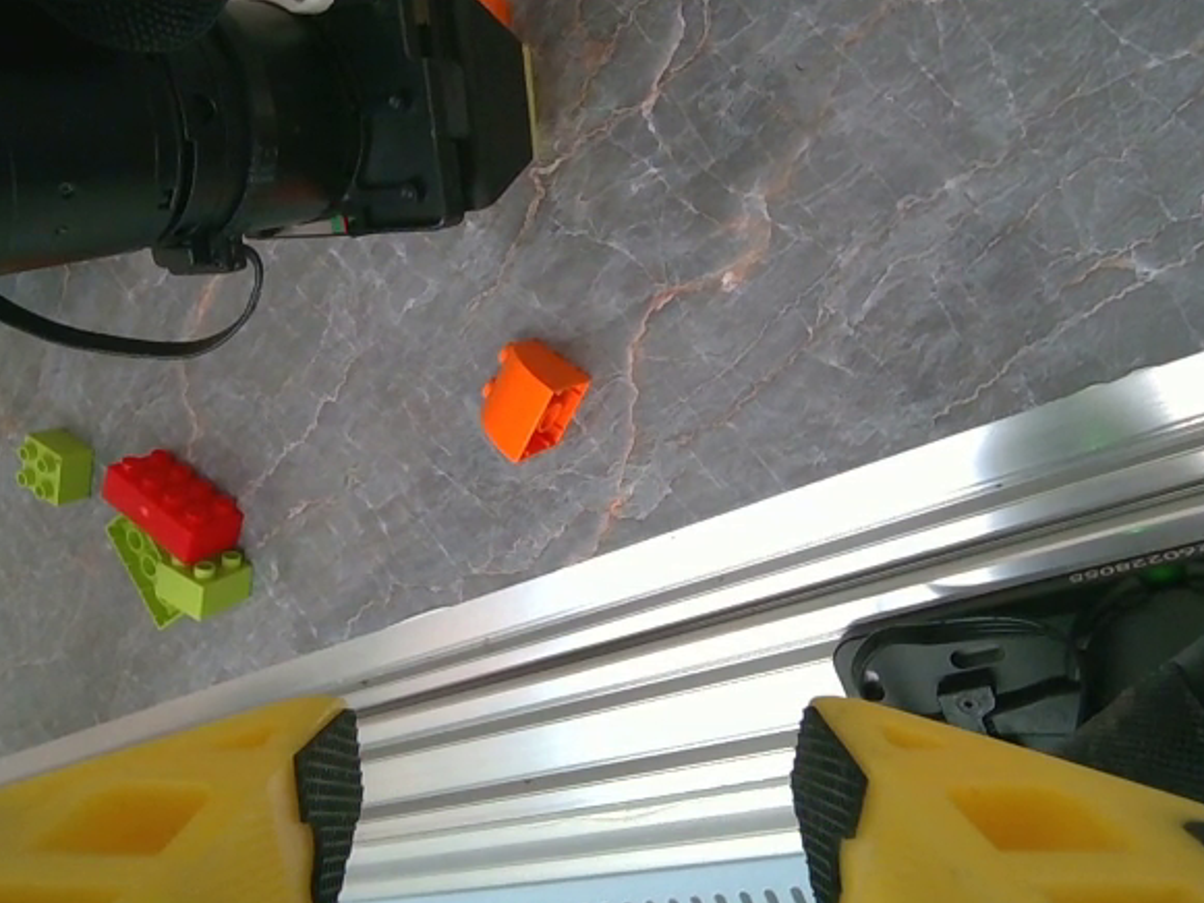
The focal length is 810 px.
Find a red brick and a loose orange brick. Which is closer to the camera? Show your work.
Red brick: at (170, 502), depth: about 38.6 cm
Loose orange brick: at (537, 398), depth: about 28.2 cm
Compare the depths: 28.2 < 38.6
Closer: loose orange brick
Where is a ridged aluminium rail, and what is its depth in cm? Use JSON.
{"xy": [730, 597], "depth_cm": 29.9}
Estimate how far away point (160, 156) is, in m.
0.163
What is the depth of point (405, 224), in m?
0.223
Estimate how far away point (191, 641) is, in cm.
44.2
